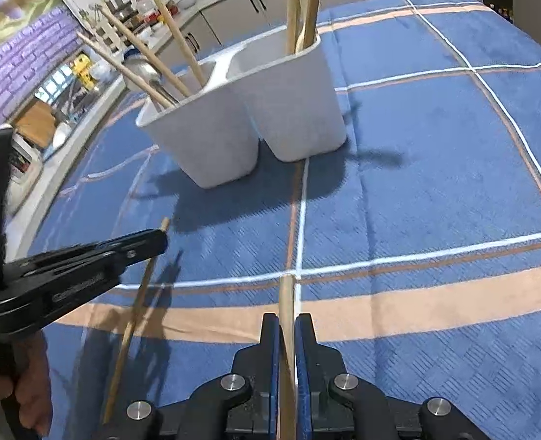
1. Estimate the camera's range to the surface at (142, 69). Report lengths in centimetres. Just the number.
24.1
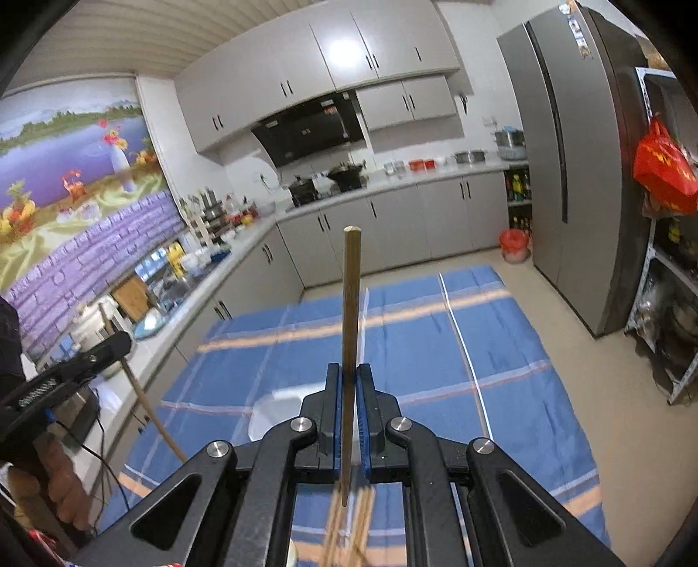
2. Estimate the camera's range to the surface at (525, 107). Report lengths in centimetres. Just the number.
103.1
